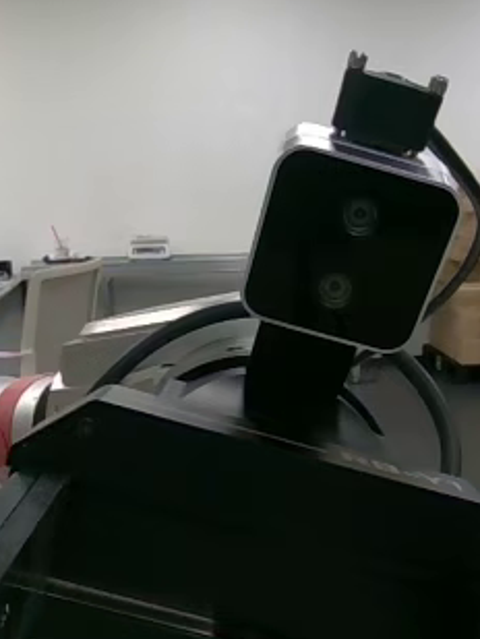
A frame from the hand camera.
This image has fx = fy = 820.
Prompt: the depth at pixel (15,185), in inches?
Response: 194.9 inches

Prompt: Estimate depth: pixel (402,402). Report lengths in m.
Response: 4.544 meters

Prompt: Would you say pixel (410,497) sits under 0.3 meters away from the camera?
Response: yes

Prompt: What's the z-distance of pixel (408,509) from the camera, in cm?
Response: 17.1 centimeters

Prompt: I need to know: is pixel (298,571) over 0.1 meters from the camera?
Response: yes

